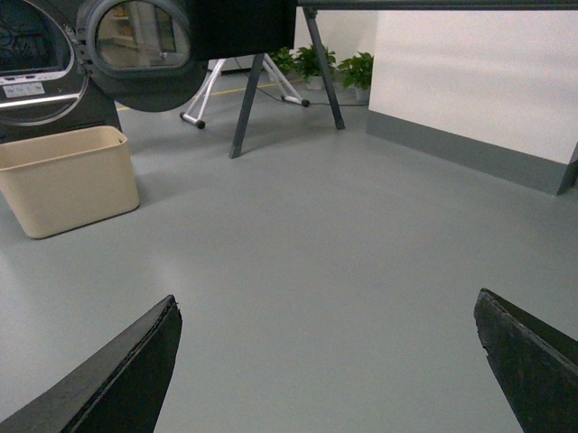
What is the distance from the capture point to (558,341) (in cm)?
7.6

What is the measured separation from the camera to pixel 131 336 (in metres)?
0.08

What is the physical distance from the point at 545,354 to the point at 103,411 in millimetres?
89

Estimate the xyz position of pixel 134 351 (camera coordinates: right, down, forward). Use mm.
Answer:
(-33, 28, 76)

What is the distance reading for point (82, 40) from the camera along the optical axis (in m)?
1.23

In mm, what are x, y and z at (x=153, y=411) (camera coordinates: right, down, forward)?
(-33, 46, 85)

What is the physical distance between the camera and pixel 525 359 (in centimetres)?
8.1

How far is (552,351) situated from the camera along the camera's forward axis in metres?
0.07

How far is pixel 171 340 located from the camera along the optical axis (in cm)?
9.3

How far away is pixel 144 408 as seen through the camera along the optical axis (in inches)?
3.20

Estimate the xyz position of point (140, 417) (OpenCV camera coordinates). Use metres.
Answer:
(-0.033, 0.044, 0.079)

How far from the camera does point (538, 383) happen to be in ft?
0.25

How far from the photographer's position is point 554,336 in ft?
0.26
